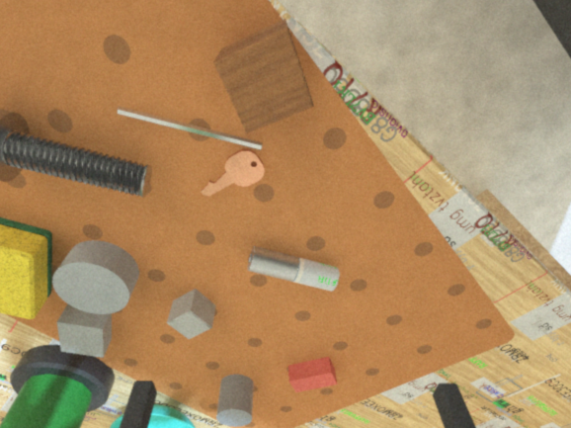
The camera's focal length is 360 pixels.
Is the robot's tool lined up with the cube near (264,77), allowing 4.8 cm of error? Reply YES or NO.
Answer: NO
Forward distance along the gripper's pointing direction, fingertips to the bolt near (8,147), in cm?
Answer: 10.5
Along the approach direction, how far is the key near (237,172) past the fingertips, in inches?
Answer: 5.0
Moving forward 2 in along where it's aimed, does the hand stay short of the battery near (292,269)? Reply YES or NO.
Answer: YES
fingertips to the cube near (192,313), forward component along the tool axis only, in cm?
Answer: 10.5
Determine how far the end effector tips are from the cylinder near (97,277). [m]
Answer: 0.174
